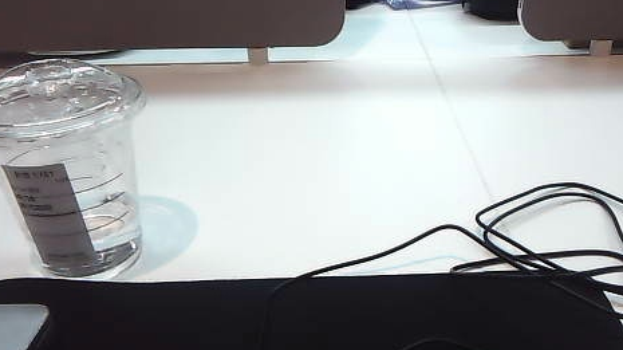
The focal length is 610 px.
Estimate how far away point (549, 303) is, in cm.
33.5
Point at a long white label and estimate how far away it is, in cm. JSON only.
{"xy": [44, 193], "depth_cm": 32.3}
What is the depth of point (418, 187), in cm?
46.1
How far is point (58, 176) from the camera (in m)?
0.319
